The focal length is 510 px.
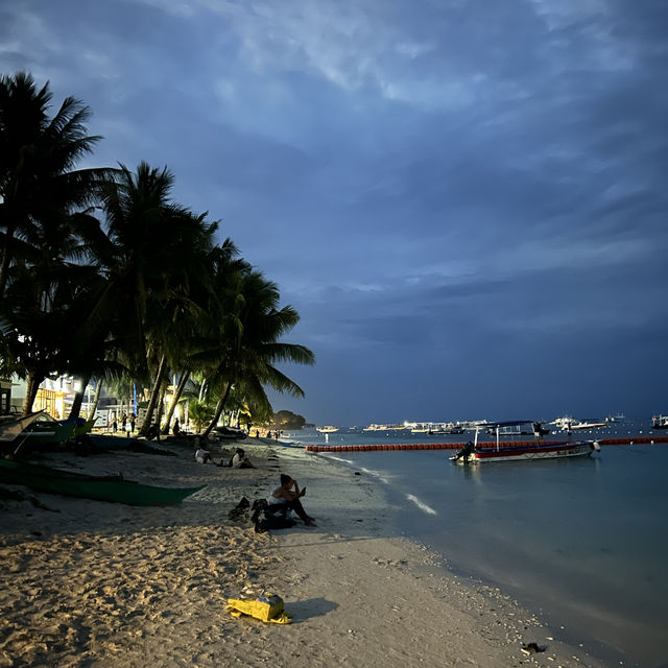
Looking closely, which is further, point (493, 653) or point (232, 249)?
point (232, 249)

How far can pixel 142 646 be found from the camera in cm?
464

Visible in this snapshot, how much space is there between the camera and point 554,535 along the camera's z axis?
13633 millimetres

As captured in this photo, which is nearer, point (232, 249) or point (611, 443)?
point (232, 249)

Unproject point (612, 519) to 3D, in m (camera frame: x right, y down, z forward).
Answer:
(9.15, 6.10, 16.91)

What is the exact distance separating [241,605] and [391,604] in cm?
217

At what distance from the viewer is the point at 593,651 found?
626cm

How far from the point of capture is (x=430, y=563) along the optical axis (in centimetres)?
947

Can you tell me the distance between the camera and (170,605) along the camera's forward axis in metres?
5.62

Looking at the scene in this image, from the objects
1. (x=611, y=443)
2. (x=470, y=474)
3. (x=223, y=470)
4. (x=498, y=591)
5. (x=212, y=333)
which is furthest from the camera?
(x=611, y=443)

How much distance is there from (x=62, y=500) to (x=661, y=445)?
242ft

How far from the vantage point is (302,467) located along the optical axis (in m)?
26.8

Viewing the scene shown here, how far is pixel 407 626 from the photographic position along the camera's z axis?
19.4ft

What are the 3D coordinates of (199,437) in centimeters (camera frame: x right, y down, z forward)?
(-725, 561, 2775)

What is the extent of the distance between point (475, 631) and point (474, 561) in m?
4.52

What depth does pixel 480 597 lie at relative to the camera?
7711 mm

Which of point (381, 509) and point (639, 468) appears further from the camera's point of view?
point (639, 468)

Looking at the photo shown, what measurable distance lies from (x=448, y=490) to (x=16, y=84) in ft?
75.0

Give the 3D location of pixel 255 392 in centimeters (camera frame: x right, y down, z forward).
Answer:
(-416, 311, 2711)

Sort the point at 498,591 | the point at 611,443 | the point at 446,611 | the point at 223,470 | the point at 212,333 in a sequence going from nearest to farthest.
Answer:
the point at 446,611, the point at 498,591, the point at 223,470, the point at 212,333, the point at 611,443

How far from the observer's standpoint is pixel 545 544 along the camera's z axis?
12461 mm

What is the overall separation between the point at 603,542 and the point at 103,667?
12.9m

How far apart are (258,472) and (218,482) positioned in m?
3.84
